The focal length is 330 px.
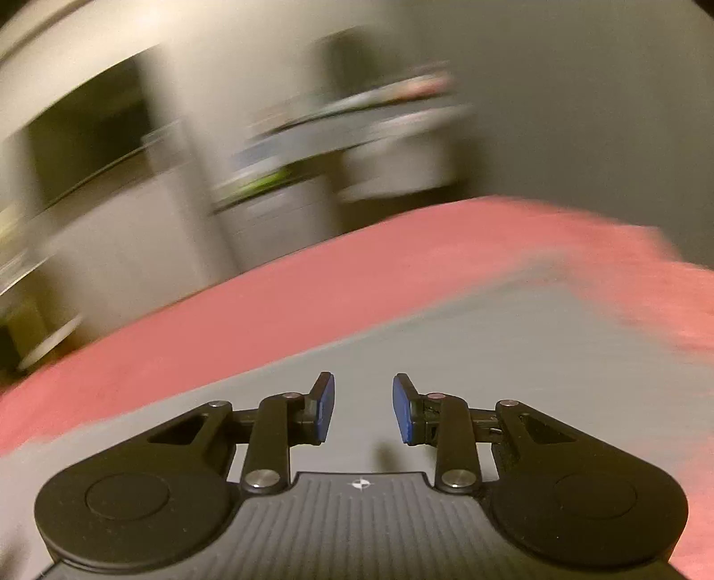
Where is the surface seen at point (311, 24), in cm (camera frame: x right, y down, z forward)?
(-29.2, -156.5, 134.3)

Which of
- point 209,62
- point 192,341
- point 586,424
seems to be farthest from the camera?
point 209,62

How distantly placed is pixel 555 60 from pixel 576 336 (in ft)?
3.653

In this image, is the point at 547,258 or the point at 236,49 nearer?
the point at 547,258

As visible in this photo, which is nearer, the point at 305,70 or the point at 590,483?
the point at 590,483

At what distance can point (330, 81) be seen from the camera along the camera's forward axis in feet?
4.978

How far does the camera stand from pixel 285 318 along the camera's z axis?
0.356 metres

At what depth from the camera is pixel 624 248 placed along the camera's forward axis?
0.297m

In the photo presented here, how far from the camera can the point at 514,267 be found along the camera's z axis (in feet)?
1.068

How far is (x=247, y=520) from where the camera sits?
0.151ft

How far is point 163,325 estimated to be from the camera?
428mm

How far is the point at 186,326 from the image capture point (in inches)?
15.89

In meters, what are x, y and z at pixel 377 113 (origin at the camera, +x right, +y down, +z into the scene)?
(0.061, -0.876, 1.339)

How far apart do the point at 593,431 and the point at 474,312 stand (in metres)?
0.151

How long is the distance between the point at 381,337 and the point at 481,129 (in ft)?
4.748

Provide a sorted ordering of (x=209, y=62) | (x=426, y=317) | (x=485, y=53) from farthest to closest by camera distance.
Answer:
(x=209, y=62), (x=485, y=53), (x=426, y=317)

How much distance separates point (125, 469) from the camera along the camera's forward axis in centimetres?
5.0

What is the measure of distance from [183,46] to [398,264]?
6.052 feet

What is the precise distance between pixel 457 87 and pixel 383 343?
157.2 centimetres

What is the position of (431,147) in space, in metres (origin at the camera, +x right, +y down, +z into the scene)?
(0.268, -0.631, 1.205)

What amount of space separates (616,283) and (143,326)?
0.633 meters

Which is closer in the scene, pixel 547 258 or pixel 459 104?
pixel 547 258

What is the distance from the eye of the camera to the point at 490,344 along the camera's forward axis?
238 millimetres
